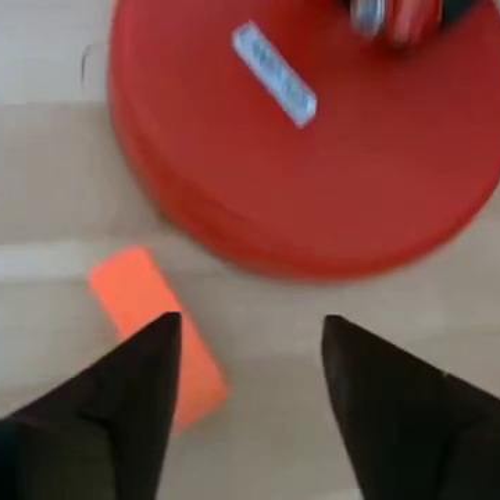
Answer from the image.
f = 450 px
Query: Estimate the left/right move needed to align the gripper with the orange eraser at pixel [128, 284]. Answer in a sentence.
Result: The side offset from the fingertips to the orange eraser at pixel [128, 284] works out to 0.036 m left.
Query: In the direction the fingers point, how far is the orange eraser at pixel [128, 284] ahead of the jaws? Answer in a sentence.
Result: Measured along the approach axis, the fingertips are short of the orange eraser at pixel [128, 284] by 0.036 m.
